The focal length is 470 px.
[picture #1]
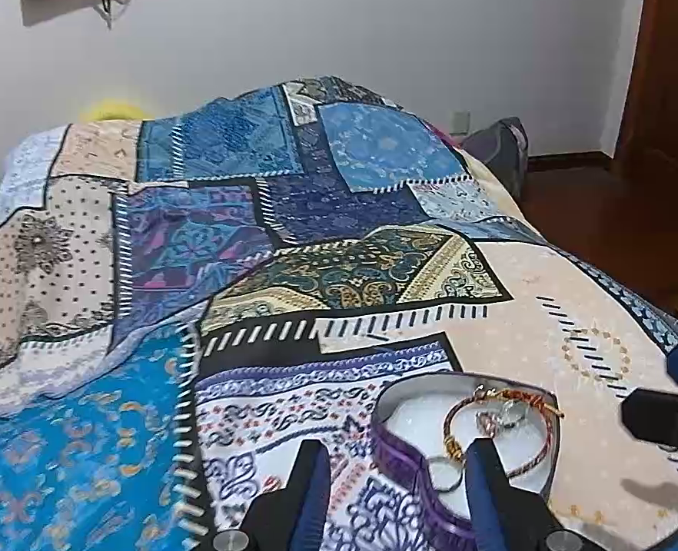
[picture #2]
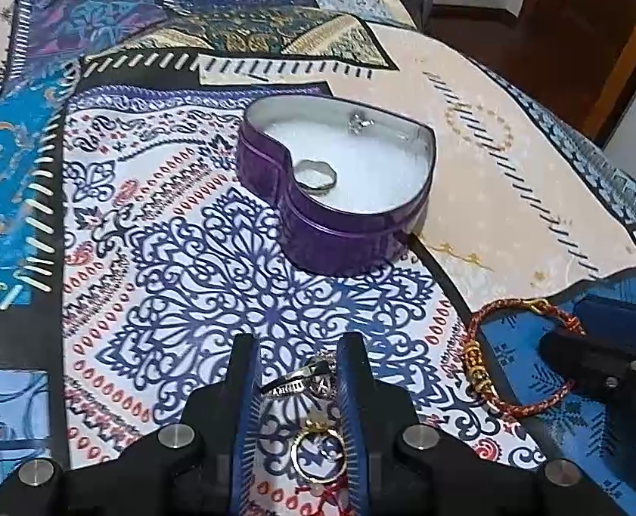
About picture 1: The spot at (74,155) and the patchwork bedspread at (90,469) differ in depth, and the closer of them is the patchwork bedspread at (90,469).
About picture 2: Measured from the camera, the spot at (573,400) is 15 cm away.
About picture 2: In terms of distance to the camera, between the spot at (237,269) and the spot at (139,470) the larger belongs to the spot at (237,269).
